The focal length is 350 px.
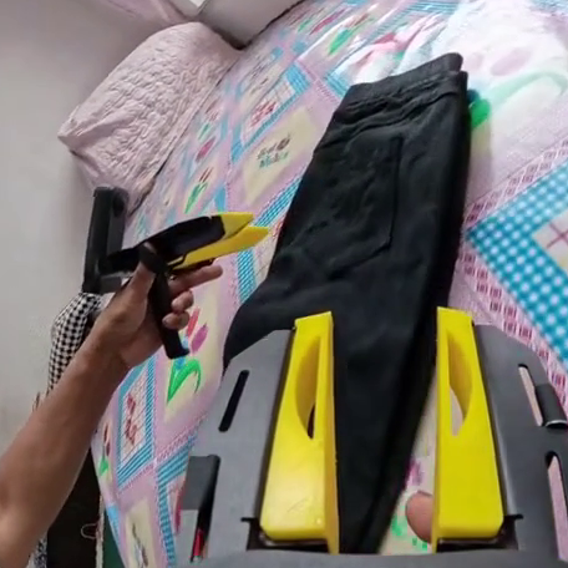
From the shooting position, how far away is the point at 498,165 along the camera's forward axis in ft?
0.749

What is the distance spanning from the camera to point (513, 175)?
0.214 meters

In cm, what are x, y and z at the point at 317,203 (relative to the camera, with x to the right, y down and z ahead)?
(3.2, -8.3, 36.2)

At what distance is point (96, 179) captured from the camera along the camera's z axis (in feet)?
5.612

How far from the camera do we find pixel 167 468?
1.514 feet

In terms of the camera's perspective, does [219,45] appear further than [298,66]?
Yes

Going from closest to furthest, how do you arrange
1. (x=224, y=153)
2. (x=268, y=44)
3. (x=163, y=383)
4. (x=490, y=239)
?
(x=490, y=239) < (x=163, y=383) < (x=224, y=153) < (x=268, y=44)

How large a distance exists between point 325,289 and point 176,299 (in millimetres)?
179

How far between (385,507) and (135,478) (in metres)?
0.546

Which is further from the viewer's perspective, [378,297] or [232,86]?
[232,86]

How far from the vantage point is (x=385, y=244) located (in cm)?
25.6

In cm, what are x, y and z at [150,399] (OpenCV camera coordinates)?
(-25.1, 19.8, 60.7)

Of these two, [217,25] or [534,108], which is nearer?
[534,108]

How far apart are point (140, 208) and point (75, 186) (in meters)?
0.703

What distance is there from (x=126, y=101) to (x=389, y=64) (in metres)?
1.634

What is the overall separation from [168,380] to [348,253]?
40.7cm

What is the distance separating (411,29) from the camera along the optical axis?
0.446 meters

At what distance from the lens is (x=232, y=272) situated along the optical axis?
51.0 centimetres

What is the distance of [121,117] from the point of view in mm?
1623

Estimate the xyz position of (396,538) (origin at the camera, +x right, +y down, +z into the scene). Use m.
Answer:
(0.064, 0.163, 0.179)

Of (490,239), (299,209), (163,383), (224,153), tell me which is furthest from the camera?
(224,153)

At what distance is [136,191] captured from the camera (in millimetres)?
1722

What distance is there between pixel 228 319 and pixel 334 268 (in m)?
0.214
